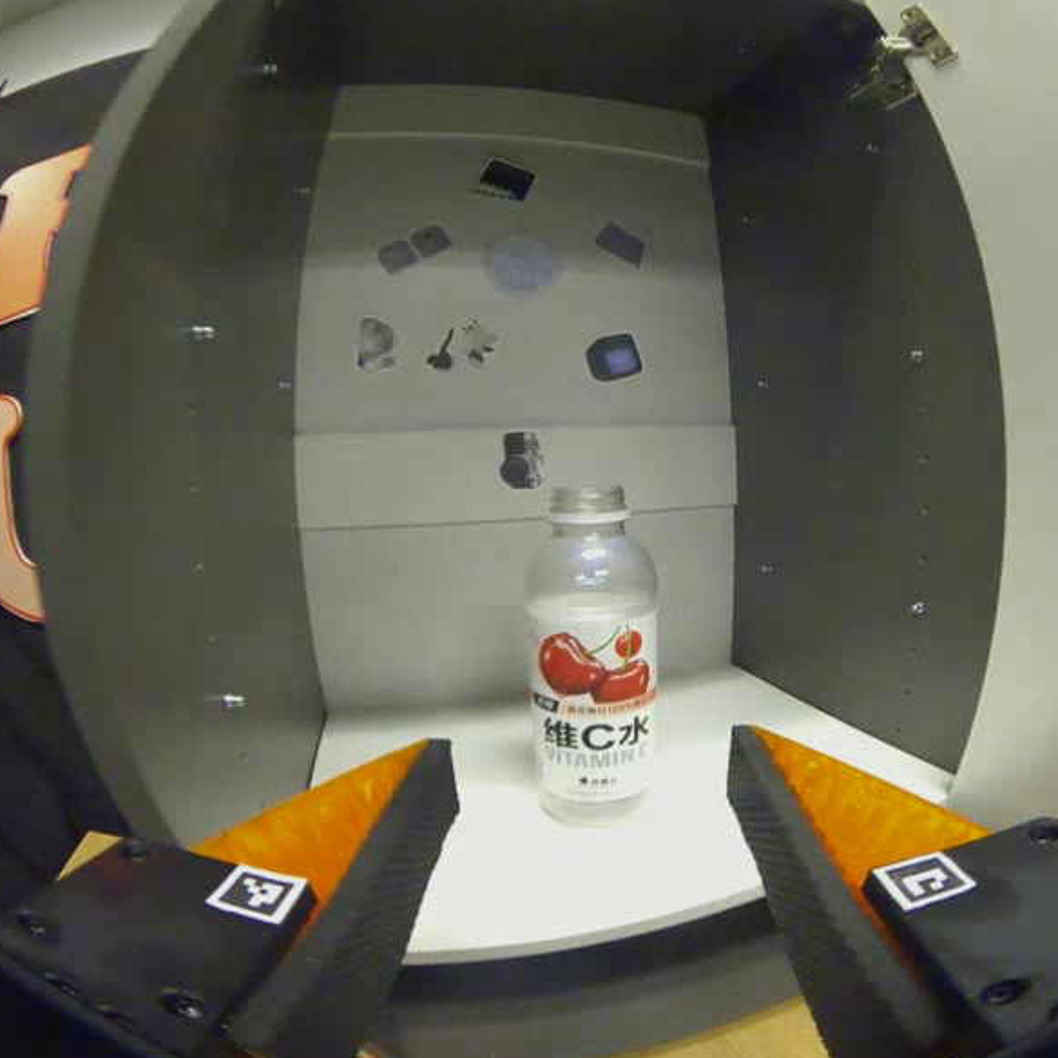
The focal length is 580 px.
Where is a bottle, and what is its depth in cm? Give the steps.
Pixel: (593, 676)
Opposite edges: (530, 656), (655, 653)
Size in pixels = sqrt((655 - 530)^2 + (656 - 653)^2) = 125 px
Actual size ≈ 5.8 cm
Depth = focal length * actual size / size in pixels = 580 * 5.8 / 125 = 26.9 cm
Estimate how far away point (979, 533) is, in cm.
24.7
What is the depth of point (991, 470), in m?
0.238
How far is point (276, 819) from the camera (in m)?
0.091
